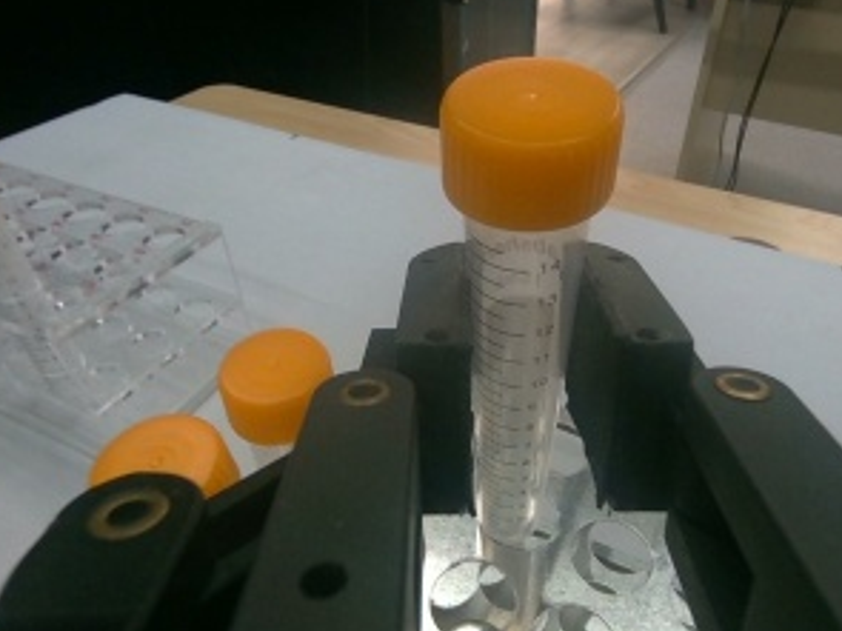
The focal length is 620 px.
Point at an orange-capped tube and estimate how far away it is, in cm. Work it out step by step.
Pixel: (172, 443)
Opposite edges: (106, 446), (231, 458)
Size in the image = √((231 - 106)² + (458 - 446)²) = 126 px
Actual size ≈ 2.1 cm
Depth = focal length × actual size / size in the image = 620 × 2.1 / 126 = 10.3 cm
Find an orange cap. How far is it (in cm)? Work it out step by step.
Pixel: (529, 109)
Opposite edges: (443, 144), (617, 144)
Size in the image = 617 - 443 = 174 px
Actual size ≈ 1.8 cm
Depth = focal length × actual size / size in the image = 620 × 1.8 / 174 = 6.4 cm
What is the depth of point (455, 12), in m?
1.470
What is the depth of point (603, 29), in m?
3.191
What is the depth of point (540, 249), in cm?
6.9
